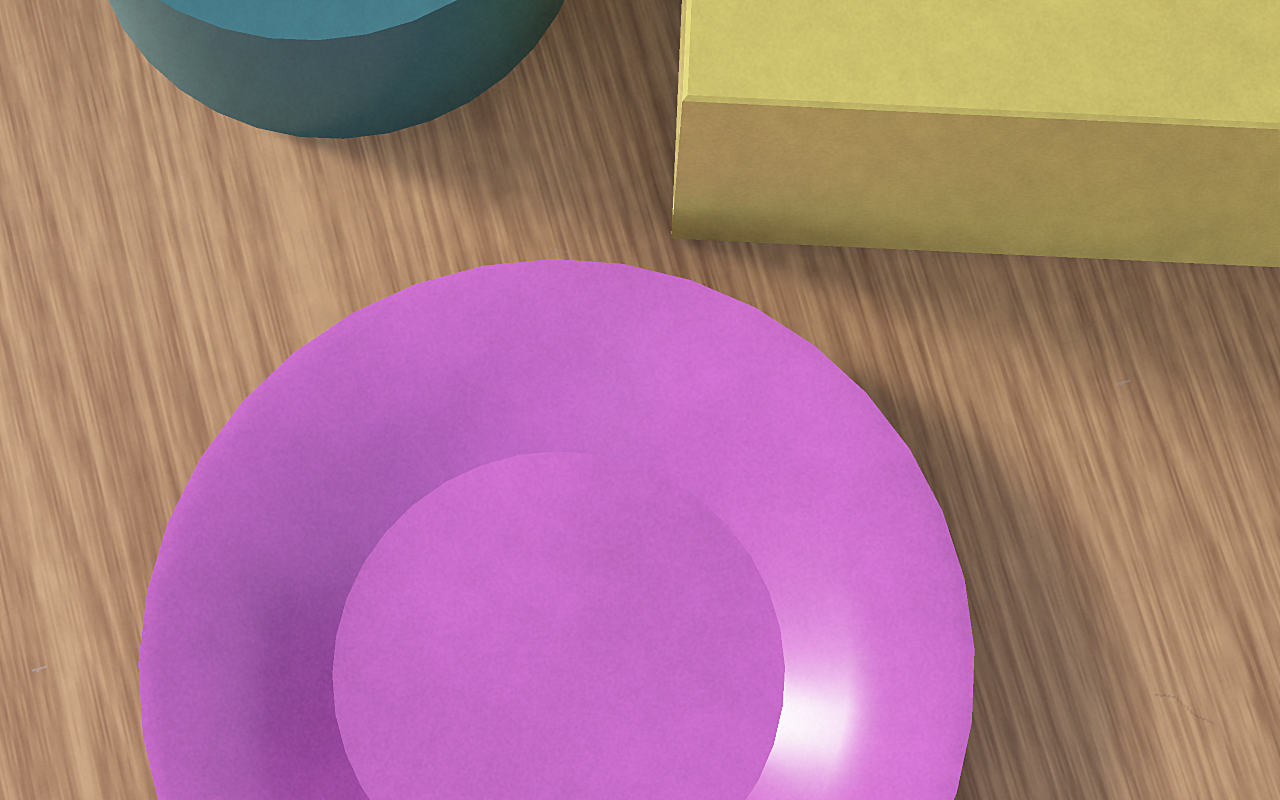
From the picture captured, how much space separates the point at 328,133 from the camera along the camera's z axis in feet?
1.659

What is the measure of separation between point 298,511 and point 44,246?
7.5 centimetres

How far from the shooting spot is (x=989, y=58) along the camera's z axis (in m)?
0.437

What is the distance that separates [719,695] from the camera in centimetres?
47.7

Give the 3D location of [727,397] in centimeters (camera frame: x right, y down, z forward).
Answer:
(1.6, 0.0, 48.2)

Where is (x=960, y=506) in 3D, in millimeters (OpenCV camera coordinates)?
(59, 20, 491)

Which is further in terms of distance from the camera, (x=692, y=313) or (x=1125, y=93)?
(x=692, y=313)

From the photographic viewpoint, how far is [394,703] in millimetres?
476

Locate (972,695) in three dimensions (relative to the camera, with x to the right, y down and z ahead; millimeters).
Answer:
(58, 51, 462)

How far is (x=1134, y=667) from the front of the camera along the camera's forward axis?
0.483 meters

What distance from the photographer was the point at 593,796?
1.548ft

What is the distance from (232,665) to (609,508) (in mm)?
74

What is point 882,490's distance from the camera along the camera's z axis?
47.4 cm

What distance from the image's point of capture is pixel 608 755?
1.554ft

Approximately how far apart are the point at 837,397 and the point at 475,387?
0.216 feet

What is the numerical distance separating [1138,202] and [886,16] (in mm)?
65

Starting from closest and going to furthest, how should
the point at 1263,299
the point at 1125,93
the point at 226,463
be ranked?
the point at 1125,93
the point at 226,463
the point at 1263,299

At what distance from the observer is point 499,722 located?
1.559ft

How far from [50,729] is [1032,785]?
177mm

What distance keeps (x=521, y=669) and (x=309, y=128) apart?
0.365 feet

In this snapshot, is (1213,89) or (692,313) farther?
(692,313)

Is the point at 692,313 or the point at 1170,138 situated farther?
the point at 692,313

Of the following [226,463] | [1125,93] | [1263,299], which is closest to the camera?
[1125,93]
